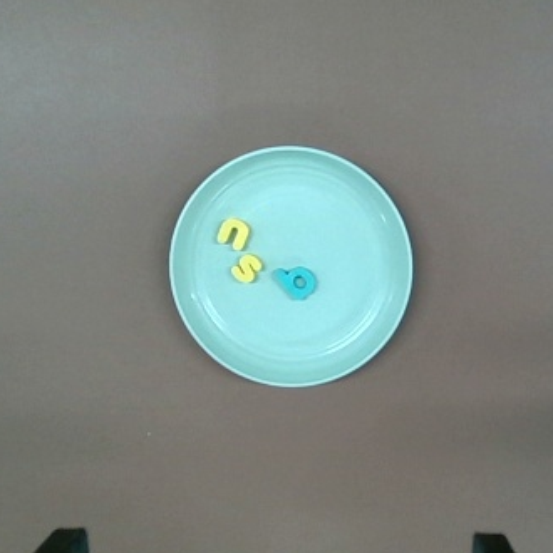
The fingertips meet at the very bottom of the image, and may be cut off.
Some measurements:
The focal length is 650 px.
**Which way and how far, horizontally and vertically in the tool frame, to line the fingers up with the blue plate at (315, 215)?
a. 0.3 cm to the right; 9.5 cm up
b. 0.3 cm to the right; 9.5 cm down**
a.

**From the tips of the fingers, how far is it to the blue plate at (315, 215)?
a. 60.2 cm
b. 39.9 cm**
b.

